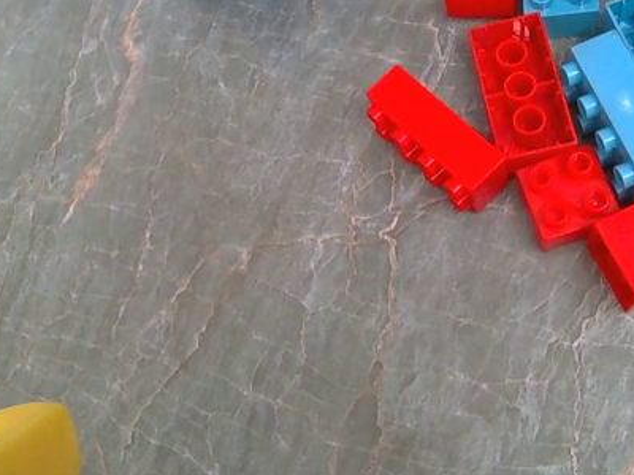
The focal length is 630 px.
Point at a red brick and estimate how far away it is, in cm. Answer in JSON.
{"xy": [435, 136], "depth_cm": 25.1}
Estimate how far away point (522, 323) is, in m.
0.250
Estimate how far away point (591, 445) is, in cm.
23.1
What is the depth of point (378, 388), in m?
0.255
